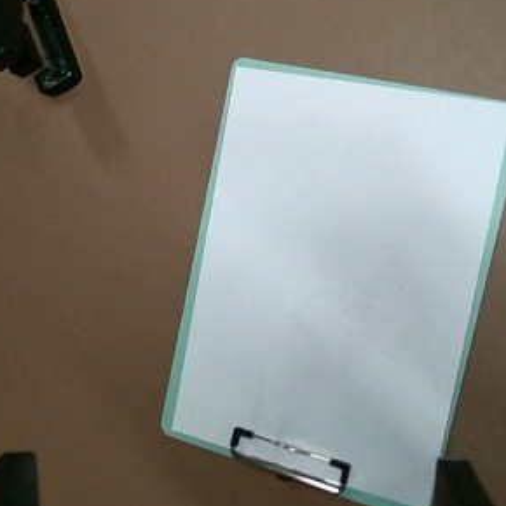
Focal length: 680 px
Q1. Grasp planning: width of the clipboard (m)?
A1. 0.220m

